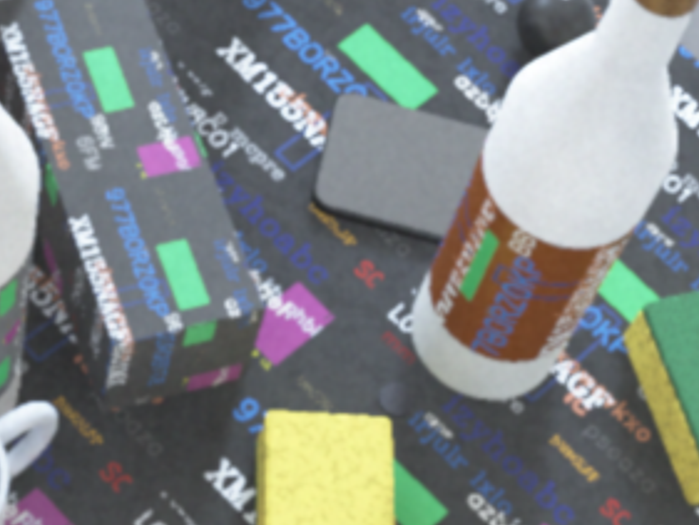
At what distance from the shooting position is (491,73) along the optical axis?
113.1cm

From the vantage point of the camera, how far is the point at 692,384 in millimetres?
1015

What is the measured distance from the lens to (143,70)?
3.300ft

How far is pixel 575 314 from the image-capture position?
974mm

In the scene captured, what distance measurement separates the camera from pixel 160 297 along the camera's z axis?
0.95 m

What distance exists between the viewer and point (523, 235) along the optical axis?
90.7cm

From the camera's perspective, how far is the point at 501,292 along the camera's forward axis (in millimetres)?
948

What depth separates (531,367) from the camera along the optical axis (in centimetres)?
100.8
